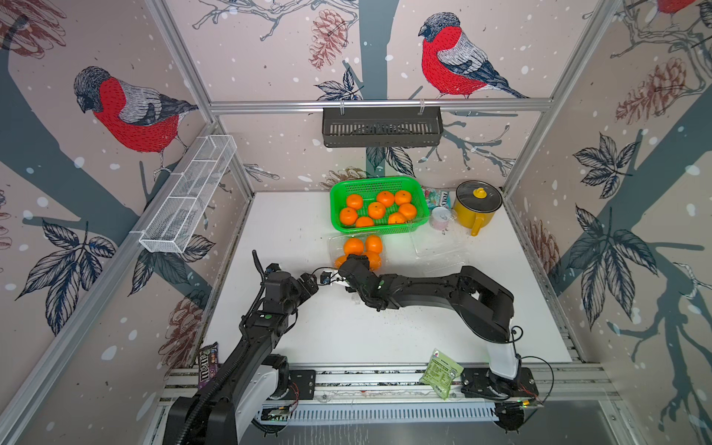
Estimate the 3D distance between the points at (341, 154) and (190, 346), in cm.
85.9
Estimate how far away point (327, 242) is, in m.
0.97
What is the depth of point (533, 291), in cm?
93.3
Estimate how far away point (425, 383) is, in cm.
75.0
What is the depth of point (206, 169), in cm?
86.9
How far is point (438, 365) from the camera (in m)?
0.78
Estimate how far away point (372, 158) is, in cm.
115.3
